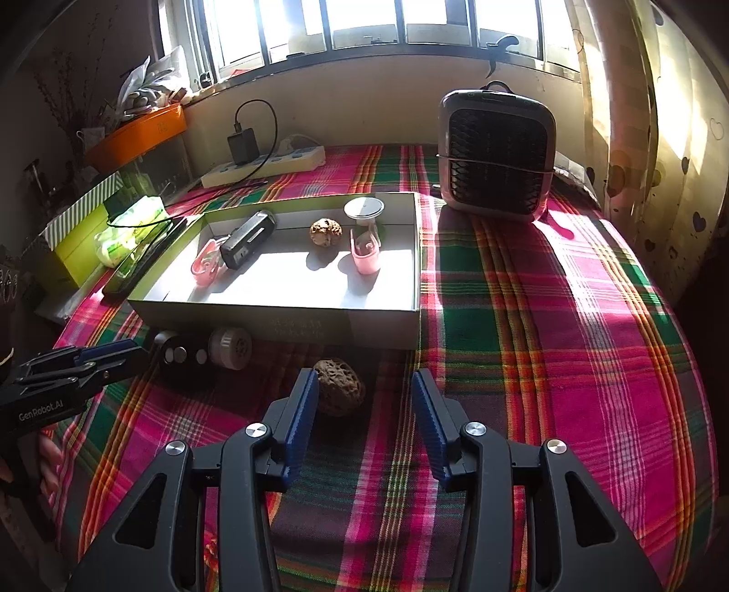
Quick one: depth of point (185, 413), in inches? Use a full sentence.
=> Point (185, 413) has a depth from the camera of 5.9 in.
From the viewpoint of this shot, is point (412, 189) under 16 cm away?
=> no
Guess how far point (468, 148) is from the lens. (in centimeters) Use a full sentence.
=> The depth of point (468, 148) is 21.9 cm.
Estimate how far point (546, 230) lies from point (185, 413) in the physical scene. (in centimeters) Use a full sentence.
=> The real-world distance between point (185, 413) and point (546, 230) is approximately 36.5 cm.
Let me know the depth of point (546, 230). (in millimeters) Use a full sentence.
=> The depth of point (546, 230) is 247 mm.
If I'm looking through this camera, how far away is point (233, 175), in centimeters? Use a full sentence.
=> Point (233, 175) is at a depth of 45.0 cm.
